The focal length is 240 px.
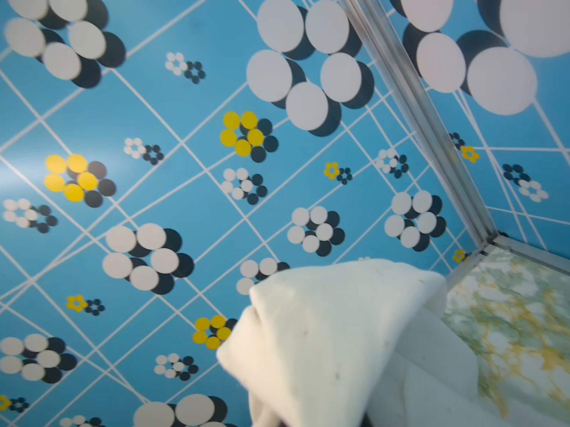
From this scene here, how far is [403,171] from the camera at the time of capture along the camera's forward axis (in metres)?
0.454

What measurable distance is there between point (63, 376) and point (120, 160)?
40.1cm

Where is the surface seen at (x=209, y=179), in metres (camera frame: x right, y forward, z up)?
(-0.128, 0.443, 0.058)

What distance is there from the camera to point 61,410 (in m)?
0.533

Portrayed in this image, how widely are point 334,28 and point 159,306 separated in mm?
571

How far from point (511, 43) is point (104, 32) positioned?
54.7 cm

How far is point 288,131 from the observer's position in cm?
43.0

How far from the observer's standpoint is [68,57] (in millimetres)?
397

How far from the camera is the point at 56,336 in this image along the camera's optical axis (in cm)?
49.8

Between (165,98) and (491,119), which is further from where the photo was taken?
(165,98)

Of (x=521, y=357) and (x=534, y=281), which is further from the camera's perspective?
(x=534, y=281)

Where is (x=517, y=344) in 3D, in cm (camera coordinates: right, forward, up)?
(33.1, 30.0, -17.6)

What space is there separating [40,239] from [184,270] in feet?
0.725

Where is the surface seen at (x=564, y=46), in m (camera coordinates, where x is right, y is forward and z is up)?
(0.271, 0.190, 0.153)

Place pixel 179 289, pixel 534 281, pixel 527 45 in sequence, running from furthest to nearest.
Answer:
1. pixel 179 289
2. pixel 534 281
3. pixel 527 45

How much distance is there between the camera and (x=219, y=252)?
47.9 centimetres

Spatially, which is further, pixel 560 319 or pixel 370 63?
pixel 370 63

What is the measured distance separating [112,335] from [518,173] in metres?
0.754

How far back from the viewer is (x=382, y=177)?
1.495 feet

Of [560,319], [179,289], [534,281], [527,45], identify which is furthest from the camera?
[179,289]

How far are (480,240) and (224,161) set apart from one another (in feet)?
1.820

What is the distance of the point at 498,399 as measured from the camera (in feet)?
0.915

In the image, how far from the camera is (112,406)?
0.539 meters
